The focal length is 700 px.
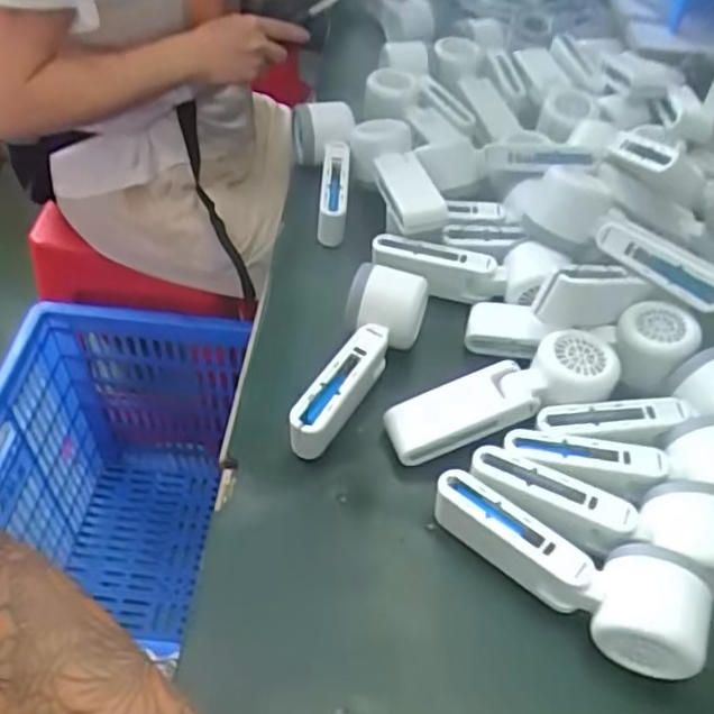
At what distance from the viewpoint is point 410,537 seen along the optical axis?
0.450 metres

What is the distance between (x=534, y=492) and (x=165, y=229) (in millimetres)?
669

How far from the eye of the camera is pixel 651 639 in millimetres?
370

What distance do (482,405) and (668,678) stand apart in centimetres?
19.1

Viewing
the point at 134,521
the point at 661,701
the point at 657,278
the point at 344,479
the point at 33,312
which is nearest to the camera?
the point at 661,701

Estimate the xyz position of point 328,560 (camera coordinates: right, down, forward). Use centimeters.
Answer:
(-1.8, 12.5, 43.1)

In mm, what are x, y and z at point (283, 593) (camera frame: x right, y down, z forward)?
(-44, 141, 421)

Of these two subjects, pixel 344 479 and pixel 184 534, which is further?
pixel 184 534

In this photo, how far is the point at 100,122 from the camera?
82.7 centimetres

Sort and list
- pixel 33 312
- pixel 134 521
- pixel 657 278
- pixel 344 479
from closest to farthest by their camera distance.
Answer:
1. pixel 344 479
2. pixel 657 278
3. pixel 33 312
4. pixel 134 521

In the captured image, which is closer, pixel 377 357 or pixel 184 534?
pixel 377 357

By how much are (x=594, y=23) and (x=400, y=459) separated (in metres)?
0.852

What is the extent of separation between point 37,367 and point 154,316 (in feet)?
0.596

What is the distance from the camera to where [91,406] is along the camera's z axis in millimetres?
1182

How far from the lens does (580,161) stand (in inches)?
23.38

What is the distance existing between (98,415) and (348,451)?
2.746ft

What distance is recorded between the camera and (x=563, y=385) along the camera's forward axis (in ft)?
1.574

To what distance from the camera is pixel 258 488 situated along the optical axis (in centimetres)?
47.0

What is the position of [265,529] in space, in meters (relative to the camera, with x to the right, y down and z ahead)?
(-0.058, 0.109, 0.445)

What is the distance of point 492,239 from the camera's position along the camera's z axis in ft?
1.972

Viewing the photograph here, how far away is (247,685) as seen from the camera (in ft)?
1.284

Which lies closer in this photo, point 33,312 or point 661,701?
point 661,701

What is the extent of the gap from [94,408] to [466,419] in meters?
0.879
